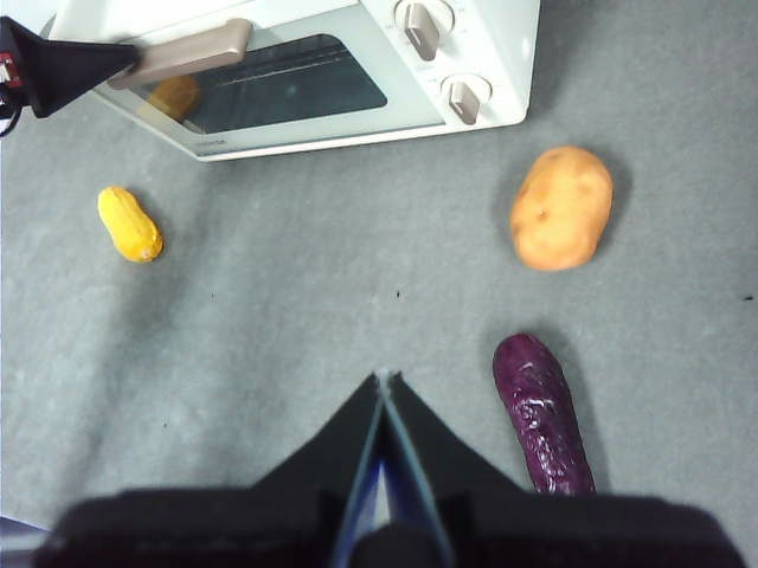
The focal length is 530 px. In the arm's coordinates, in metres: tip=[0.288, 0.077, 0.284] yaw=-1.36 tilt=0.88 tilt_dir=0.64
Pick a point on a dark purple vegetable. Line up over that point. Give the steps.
Dark purple vegetable: at (530, 381)
Where the gripper would land: (554, 463)
Offset right in the image ≈ -0.008 m
Offset up in the image ≈ 0.050 m
Image right, in the arm's axes = (cos(yaw), sin(yaw)) = (cos(-1.36), sin(-1.36)) = (0.209, -0.978)
Image up, in the arm's axes = (-sin(yaw), cos(yaw)) = (0.978, 0.209)
Move = offset right × image right + offset up × image up = -0.008 × (0.209, -0.978) + 0.050 × (0.978, 0.209) = (0.047, 0.018) m
New position = tip + move = (0.288, 0.077) + (0.047, 0.018) = (0.335, 0.095) m
Length of the move = √(0.047² + 0.018²) = 0.050 m
Lined up before the move (within 0.02 m)? 0.050 ≥ 0.02, so no
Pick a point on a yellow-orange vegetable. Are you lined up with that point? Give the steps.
Yellow-orange vegetable: at (561, 206)
Where the gripper would land: (554, 463)
Offset right in the image ≈ 0.028 m
Offset up in the image ≈ 0.160 m
Image right, in the arm's axes = (cos(yaw), sin(yaw)) = (cos(-1.36), sin(-1.36)) = (0.209, -0.978)
Image up, in the arm's axes = (-sin(yaw), cos(yaw)) = (0.978, 0.209)
Move = offset right × image right + offset up × image up = 0.028 × (0.209, -0.978) + 0.160 × (0.978, 0.209) = (0.162, 0.006) m
New position = tip + move = (0.288, 0.077) + (0.162, 0.006) = (0.450, 0.083) m
Length of the move = √(0.162² + 0.006²) = 0.162 m
Lined up (within 0.02 m)? 0.162 ≥ 0.02, so no
